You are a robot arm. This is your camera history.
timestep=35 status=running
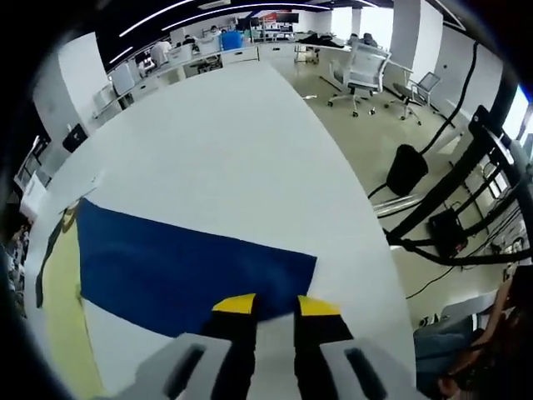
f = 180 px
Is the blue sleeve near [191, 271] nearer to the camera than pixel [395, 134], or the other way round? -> the blue sleeve near [191, 271]
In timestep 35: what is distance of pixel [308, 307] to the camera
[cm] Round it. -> around 9cm
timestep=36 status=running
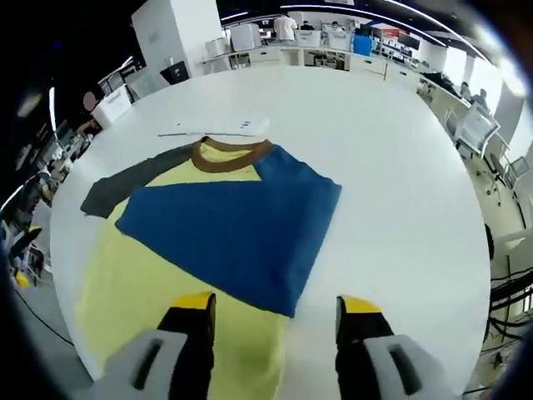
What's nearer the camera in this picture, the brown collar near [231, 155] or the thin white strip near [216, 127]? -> the brown collar
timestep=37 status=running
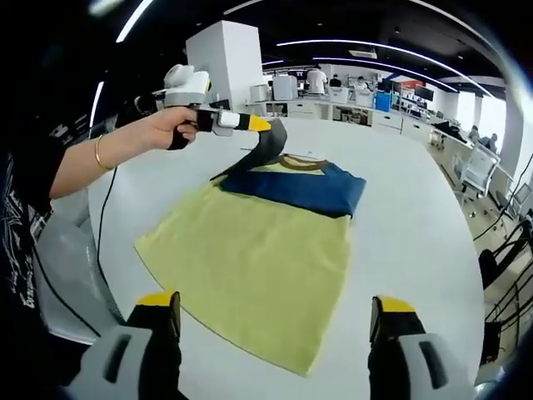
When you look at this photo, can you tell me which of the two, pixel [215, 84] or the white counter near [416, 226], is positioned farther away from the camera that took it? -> pixel [215, 84]
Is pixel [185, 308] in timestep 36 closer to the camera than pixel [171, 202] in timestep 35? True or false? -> true
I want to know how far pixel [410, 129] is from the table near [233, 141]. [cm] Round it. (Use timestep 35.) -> around 233cm
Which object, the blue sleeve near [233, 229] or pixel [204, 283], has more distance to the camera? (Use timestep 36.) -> the blue sleeve near [233, 229]
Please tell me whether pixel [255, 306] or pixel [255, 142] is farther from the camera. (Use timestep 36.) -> pixel [255, 142]
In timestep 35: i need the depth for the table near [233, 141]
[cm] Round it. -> around 22cm
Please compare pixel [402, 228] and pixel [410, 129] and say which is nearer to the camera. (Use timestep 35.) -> pixel [402, 228]
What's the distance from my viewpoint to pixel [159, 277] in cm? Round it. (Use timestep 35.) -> around 13cm
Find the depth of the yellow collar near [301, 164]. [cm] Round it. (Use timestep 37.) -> around 44cm
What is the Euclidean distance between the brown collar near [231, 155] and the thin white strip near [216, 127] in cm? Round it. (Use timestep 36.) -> around 12cm
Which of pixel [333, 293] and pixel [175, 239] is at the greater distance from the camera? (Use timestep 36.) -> pixel [175, 239]
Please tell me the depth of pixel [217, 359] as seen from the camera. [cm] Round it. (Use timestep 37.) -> around 13cm
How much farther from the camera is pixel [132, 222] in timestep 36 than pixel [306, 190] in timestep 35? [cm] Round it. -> 3cm
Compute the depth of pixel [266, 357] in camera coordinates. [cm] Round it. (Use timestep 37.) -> around 14cm
